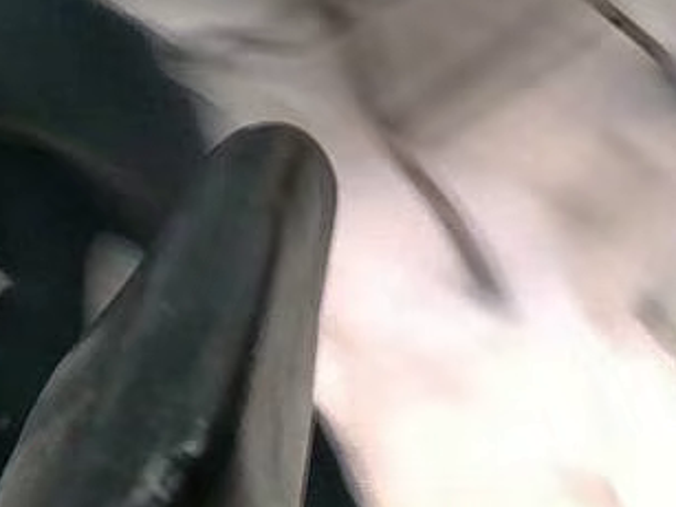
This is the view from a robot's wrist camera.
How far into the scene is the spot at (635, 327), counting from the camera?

about 1.020 meters

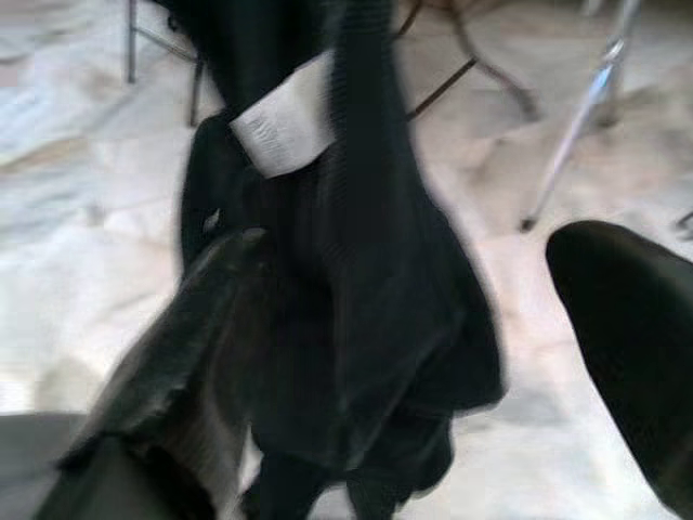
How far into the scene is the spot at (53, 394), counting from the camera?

about 0.853 meters

